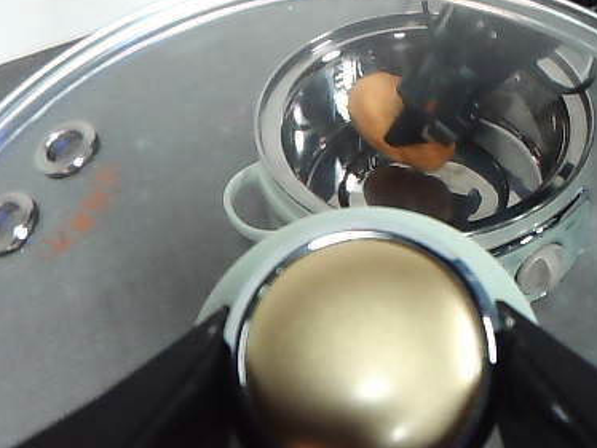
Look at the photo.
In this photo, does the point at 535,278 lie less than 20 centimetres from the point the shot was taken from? no
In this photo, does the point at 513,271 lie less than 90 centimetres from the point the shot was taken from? yes
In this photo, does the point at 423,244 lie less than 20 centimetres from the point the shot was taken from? yes
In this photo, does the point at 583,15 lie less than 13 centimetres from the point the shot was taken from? no
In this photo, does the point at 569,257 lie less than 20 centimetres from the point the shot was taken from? no
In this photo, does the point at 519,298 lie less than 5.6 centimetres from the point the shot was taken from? no
